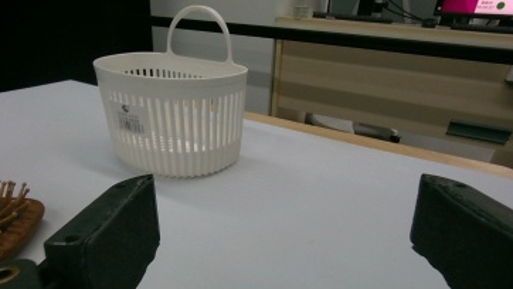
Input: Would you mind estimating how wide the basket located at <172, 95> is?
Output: ~15.4 centimetres.
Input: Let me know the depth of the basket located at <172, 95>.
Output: ~26.3 centimetres.
